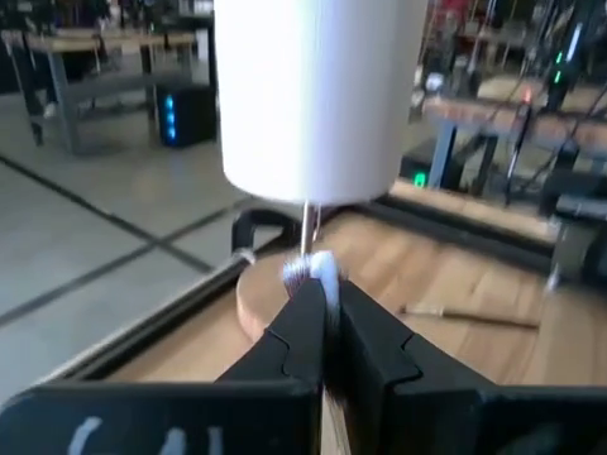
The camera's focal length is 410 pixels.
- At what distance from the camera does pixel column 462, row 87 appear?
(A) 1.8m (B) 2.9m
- (A)
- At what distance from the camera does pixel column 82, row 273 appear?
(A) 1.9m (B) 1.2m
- (A)
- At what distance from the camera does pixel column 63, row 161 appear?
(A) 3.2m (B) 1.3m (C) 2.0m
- (A)
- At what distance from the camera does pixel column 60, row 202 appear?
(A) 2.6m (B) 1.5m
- (A)
